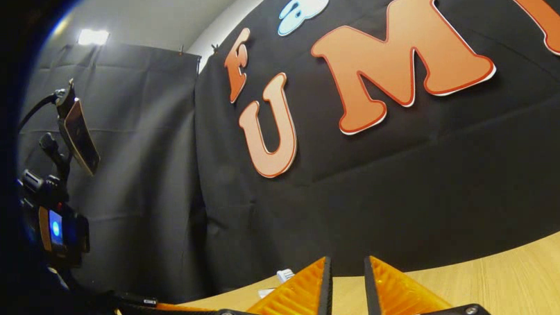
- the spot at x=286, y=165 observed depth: 66.7cm
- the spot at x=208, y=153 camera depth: 104.3cm
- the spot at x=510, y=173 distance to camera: 22.7cm
